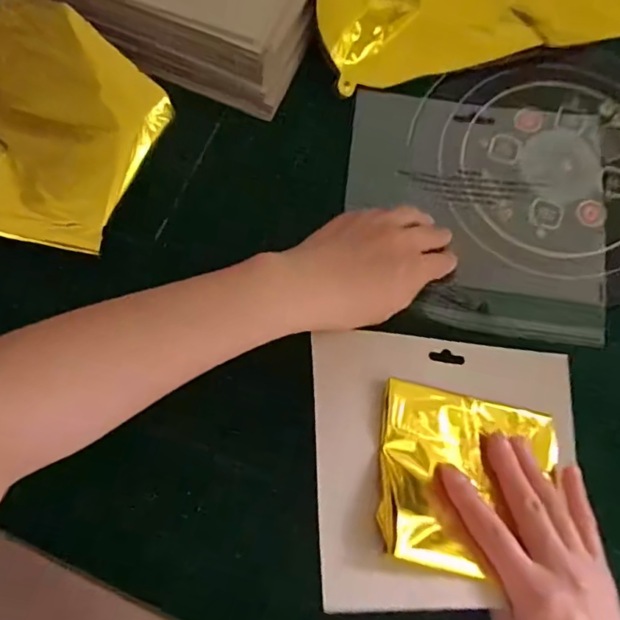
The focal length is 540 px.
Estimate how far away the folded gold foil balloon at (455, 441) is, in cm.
33.4
